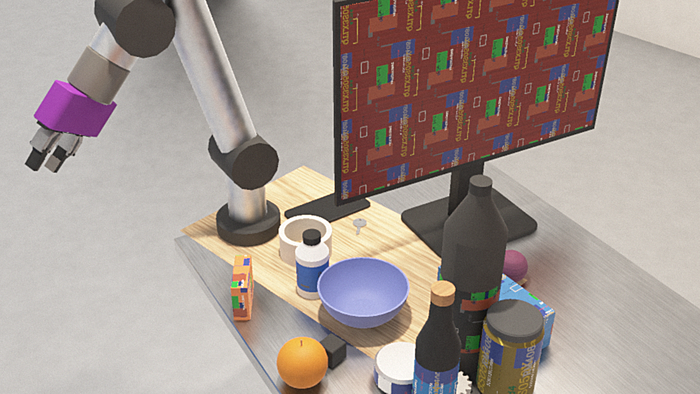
Is the bottle near [437, 345] located more distant from the camera compared to the cube near [333, 349]? Yes or no? No
How far is the spot at [258, 202] away from the can near [394, 368]? Roughly is fine. Looks like 0.4 metres.
What's the distance to the can near [394, 368] from the camera position? Roughly is fine. Roughly 1.1 metres.
Which is the more distant of the spot at [415, 66] and the jar near [510, 348]? That's the spot at [415, 66].
Need the closer of the spot at [537, 185] and the spot at [258, 202] to the camera. Should be the spot at [258, 202].
Which one is more in the foreground, the spot at [111, 16] or the spot at [548, 62]? That's the spot at [111, 16].
